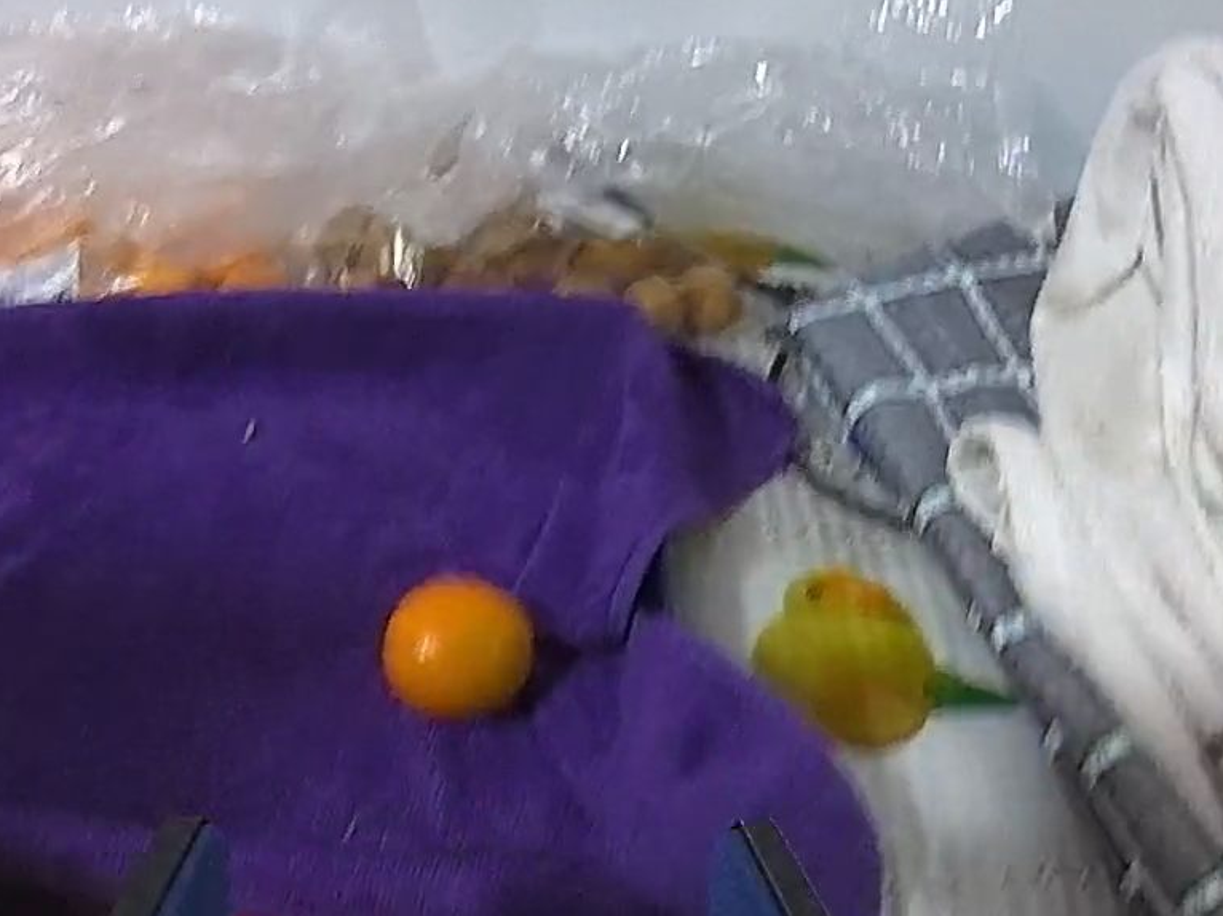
Query: What's the small smooth orange at x=454, y=655's width (inches)?
Result: ~1.4 inches.
Query: What distance separates the purple towel at x=134, y=532 from the camera (inches)?
Result: ~11.4 inches.
